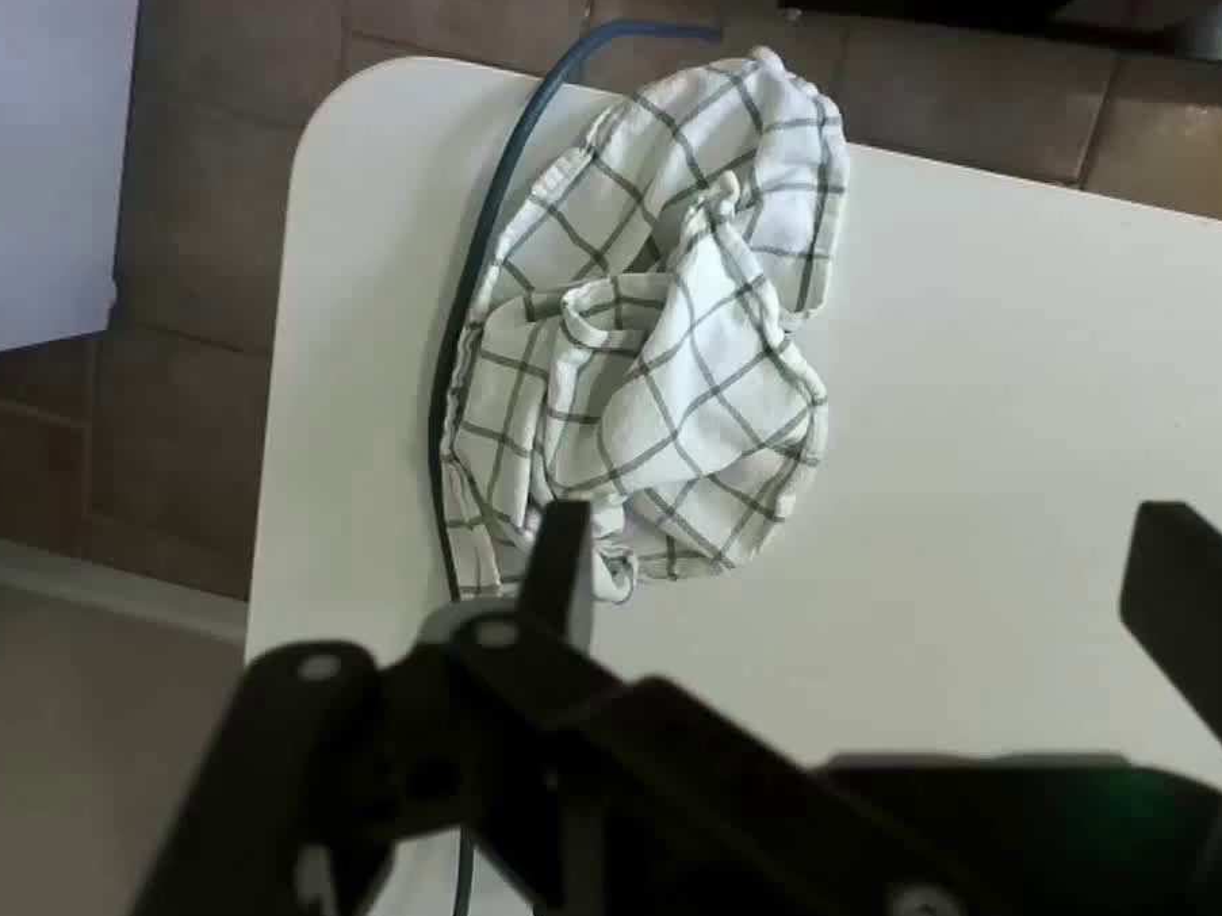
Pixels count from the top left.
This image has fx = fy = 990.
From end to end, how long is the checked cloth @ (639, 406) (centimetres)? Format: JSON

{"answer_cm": 27.7}

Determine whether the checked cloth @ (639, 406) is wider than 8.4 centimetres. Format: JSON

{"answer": true}

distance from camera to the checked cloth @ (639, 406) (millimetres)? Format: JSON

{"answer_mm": 483}

